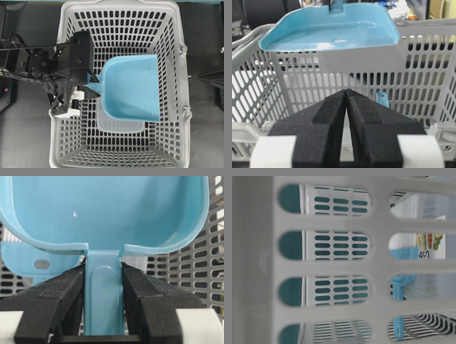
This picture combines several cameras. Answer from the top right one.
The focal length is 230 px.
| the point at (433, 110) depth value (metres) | 0.449 |
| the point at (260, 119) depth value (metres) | 0.374 |
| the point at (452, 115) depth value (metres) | 0.386 |
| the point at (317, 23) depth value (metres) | 0.348 |
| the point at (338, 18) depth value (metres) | 0.345 |
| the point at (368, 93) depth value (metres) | 0.441 |
